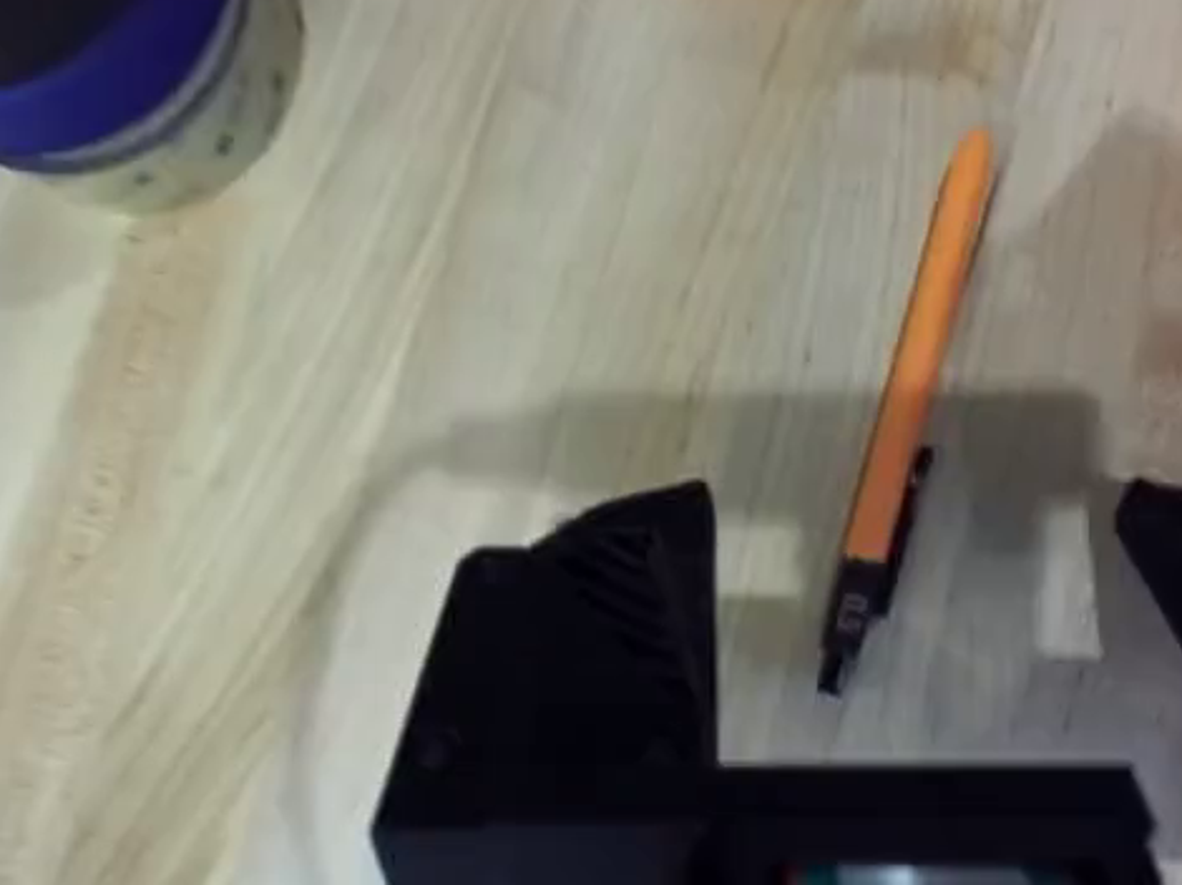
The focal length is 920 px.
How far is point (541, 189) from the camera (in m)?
0.25
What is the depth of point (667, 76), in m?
0.25
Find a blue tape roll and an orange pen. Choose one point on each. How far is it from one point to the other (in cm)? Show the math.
Blue tape roll: at (71, 106), depth ~ 21.8 cm
Orange pen: at (899, 456), depth ~ 22.3 cm
Offset in the image plane ~ 21.5 cm
Depth offset = 22.3 - 21.8 = 0.5 cm
Distance = sqrt(offset in the image plane**2 + depth offset**2) = sqrt(21.5**2 + 0.5**2) = 21.5 cm
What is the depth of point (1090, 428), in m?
0.23
